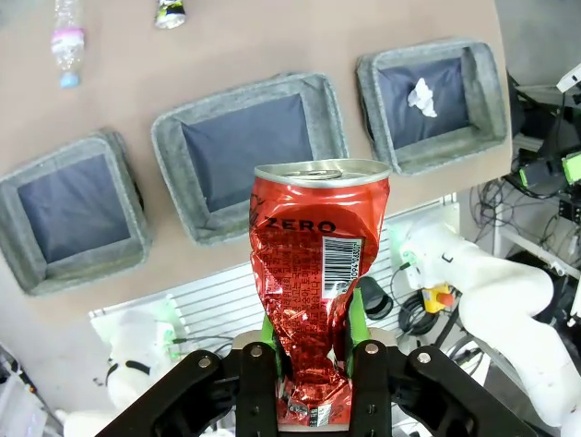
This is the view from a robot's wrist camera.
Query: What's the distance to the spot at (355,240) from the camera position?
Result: That's 11.2 centimeters.
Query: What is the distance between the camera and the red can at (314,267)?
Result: 11.4 centimeters, roughly.
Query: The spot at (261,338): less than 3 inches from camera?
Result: No.
